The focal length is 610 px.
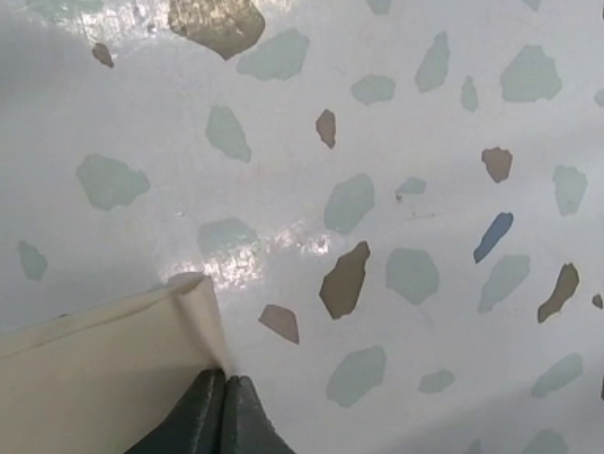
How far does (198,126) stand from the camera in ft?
0.442

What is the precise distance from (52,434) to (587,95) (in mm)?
166

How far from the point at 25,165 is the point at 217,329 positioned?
0.057 metres

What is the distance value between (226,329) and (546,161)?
0.100m

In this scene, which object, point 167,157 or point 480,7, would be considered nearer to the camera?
point 167,157

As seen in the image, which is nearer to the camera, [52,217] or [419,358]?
[52,217]

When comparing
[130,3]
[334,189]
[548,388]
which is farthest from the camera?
[548,388]

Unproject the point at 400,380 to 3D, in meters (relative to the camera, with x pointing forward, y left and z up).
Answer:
(0.172, -0.028, -0.043)

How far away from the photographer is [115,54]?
125mm

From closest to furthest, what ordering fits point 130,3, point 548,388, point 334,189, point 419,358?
point 130,3
point 334,189
point 419,358
point 548,388

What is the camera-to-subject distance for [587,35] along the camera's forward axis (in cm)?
17.3

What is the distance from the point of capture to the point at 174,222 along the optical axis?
13.7 cm

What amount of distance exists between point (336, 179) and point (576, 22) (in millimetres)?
79

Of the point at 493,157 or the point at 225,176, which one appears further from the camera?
the point at 493,157

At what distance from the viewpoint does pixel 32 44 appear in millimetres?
119

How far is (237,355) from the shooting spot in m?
0.150

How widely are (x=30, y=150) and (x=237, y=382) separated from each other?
0.065 m

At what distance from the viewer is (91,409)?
0.139 metres

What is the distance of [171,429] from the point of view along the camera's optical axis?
3.91 inches

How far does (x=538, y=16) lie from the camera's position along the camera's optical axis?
165 mm

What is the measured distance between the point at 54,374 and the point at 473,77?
4.91 inches

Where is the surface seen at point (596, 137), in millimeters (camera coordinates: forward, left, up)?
(182, -83, 25)

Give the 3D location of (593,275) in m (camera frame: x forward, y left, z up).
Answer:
(0.193, -0.090, -0.015)
